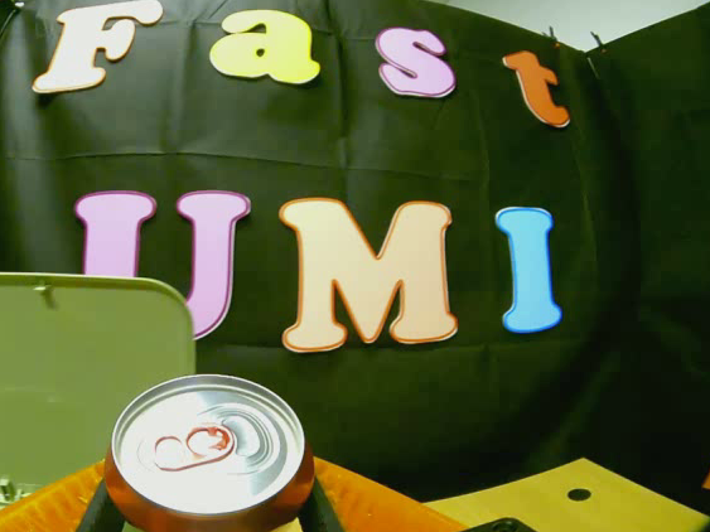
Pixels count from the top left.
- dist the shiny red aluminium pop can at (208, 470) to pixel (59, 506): 2 inches
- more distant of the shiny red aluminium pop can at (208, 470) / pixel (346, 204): Pixel (346, 204)
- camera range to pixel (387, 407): 28 inches
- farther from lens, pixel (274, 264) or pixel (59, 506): Pixel (274, 264)
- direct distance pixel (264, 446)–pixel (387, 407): 25 inches
